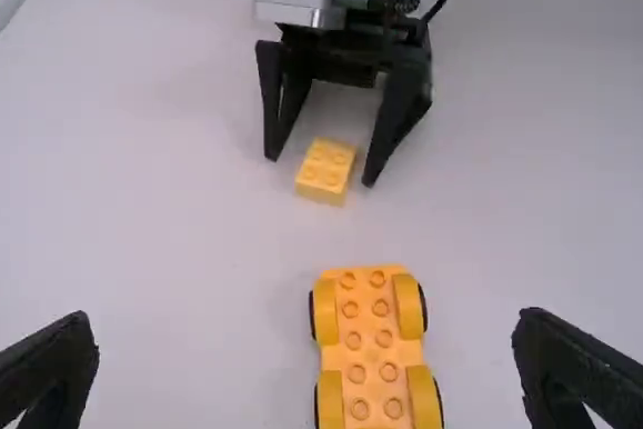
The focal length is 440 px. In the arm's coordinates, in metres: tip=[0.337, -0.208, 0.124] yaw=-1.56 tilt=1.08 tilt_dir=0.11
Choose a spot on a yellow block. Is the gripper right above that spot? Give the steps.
Yellow block: pixel (324, 172)
Where the gripper would land: (356, 409)
Offset right in the picture: about -0.010 m
Offset up in the picture: about 0.140 m
Picture right, in the arm's axes = (cos(yaw), sin(yaw)) = (cos(-1.56), sin(-1.56)) = (0.011, -1.000)
Picture up, in the arm's axes = (-sin(yaw), cos(yaw)) = (1.000, 0.011)
Move = offset right * picture right + offset up * picture up = -0.010 * (0.011, -1.000) + 0.140 * (1.000, 0.011) = (0.140, 0.012) m
Goal = tip + move = (0.337, -0.208) + (0.140, 0.012) = (0.477, -0.196) m
Distance to move = sqrt(0.140^2 + 0.012^2) = 0.141 m
Lined up (within 0.02 m)? 0.141 >= 0.02, so no
